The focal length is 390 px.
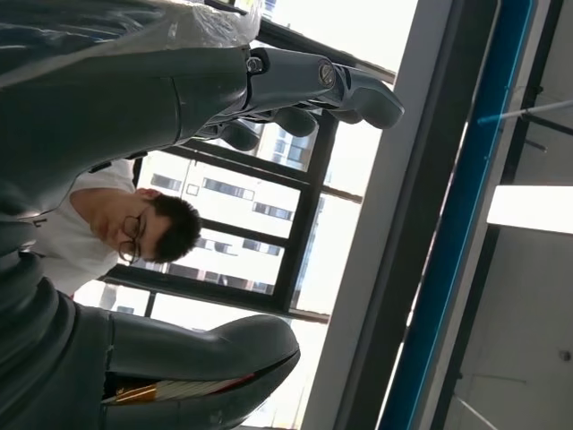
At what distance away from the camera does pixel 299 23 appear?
2300mm

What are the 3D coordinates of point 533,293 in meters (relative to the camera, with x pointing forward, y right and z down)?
(1.501, 0.987, 0.313)

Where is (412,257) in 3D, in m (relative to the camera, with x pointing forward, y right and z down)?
(2.214, 0.730, 0.247)

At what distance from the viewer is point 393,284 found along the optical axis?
2.206m

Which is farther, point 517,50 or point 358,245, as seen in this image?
point 358,245

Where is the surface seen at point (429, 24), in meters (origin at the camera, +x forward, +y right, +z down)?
(2.301, 0.863, -1.150)

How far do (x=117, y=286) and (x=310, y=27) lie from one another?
190.1cm

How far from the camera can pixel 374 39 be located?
2375mm

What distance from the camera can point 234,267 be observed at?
233.4cm

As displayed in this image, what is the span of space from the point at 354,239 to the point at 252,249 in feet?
2.013

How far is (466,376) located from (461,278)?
0.465 m

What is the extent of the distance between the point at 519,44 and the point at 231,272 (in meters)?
1.861

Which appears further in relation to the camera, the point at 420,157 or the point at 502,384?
the point at 420,157

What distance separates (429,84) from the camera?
90.69 inches

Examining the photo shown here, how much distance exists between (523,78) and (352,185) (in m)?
1.047

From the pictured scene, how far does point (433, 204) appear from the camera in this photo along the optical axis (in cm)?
222.7

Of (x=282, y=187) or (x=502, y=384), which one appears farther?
(x=282, y=187)

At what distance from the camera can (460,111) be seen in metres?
2.250

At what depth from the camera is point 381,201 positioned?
226.9cm

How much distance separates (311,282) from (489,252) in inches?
41.64

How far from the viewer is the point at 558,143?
1666mm
